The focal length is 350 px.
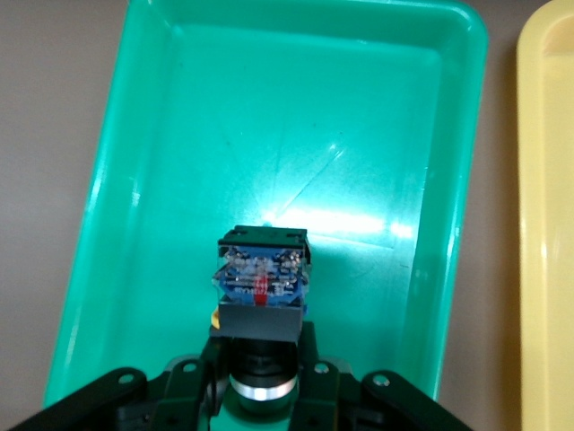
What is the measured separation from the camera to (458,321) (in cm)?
23.5

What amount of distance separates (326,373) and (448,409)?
16.9cm

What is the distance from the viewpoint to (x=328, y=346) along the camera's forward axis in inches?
9.47

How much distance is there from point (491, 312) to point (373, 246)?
90mm

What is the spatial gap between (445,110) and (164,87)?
209mm

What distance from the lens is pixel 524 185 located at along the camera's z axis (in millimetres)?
210

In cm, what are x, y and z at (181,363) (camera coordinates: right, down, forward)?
(-3.8, 5.1, 12.2)

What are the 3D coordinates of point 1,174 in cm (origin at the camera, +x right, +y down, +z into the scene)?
(-23.2, -3.4, 27.7)

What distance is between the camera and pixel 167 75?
26.8cm

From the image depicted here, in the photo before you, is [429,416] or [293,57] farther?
[293,57]

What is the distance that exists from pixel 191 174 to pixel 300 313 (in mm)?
167

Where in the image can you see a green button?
(261, 283)

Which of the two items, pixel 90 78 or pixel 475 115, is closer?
pixel 475 115

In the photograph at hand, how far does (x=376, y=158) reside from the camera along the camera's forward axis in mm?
248

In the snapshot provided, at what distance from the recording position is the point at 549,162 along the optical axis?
9.27 inches

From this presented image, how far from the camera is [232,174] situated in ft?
0.843

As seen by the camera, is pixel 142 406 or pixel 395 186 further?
pixel 395 186

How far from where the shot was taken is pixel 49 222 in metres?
0.270
